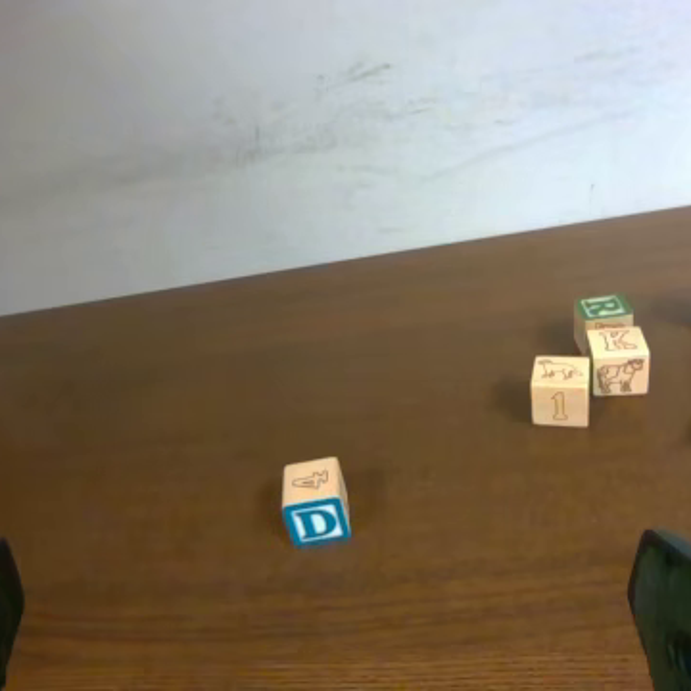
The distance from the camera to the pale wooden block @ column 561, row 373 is 35 cm.
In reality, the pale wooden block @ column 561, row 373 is 3 cm wide.
